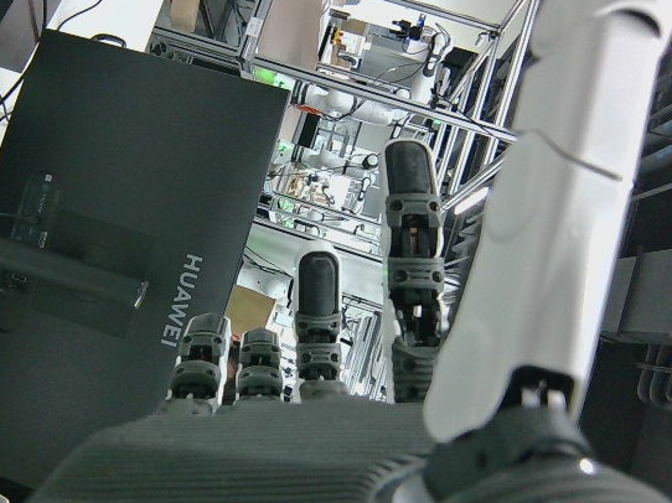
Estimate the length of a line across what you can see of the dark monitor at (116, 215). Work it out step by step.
Real size ≈ 51.6 cm
Edges: (35, 486), (164, 59)
Size in pixels = √((164 - 35)² + (486 - 59)²) = 446 px
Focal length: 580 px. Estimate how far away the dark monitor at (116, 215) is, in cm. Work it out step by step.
Depth = focal length · real size / size in pixels = 580 · 51.6 / 446 = 67.1 cm
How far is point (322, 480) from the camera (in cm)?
7.7
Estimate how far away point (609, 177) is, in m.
0.074
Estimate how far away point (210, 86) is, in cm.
66.2
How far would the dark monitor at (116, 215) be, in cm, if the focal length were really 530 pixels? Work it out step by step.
Depth = focal length · real size / size in pixels = 530 · 51.6 / 446 = 61.3 cm
